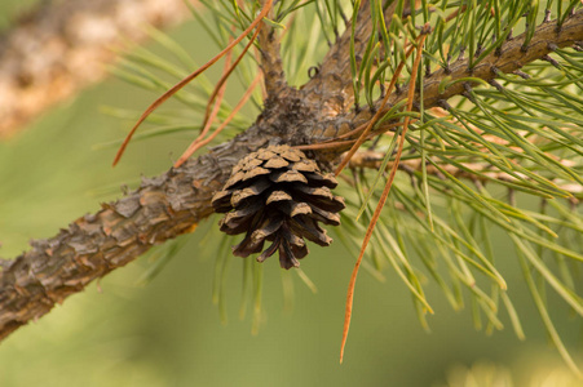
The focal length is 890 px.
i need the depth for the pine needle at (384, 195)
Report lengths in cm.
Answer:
25.9 cm
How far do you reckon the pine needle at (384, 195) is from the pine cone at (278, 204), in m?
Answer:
0.031 m
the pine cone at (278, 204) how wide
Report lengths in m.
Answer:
0.038 m
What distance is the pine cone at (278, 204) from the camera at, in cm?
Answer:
25.8 cm
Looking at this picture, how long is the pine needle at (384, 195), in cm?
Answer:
10.0 cm
